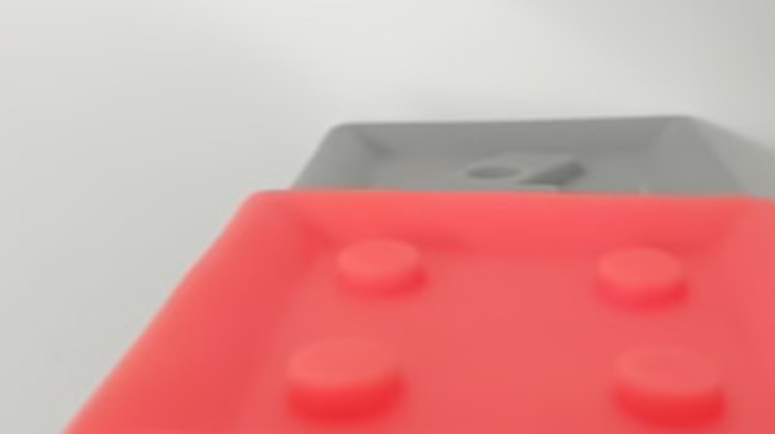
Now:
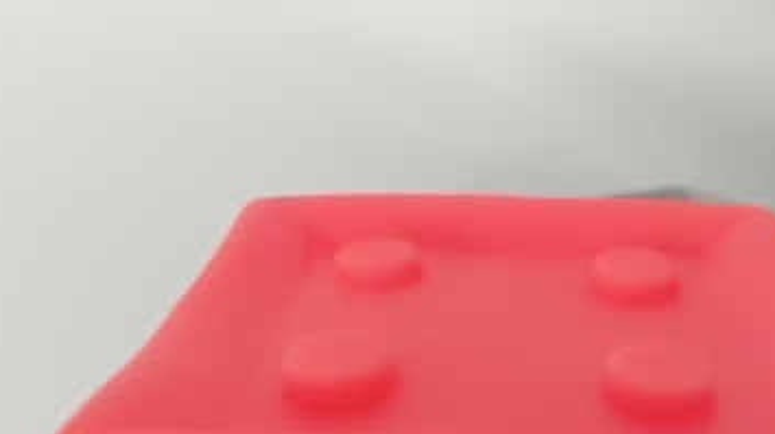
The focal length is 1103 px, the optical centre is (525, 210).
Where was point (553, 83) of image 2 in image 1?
out of view
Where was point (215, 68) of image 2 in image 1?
out of view
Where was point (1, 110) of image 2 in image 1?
out of view
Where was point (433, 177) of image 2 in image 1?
[336, 65]
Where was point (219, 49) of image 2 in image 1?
out of view
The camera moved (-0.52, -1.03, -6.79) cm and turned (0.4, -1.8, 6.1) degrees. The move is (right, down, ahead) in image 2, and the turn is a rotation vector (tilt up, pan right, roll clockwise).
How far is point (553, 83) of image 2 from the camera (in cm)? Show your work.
In image 1: out of view, so can't triangulate
Depth ≈ 22.4 cm
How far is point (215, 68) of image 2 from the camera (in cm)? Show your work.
In image 1: out of view, so can't triangulate
Depth ≈ 22.3 cm
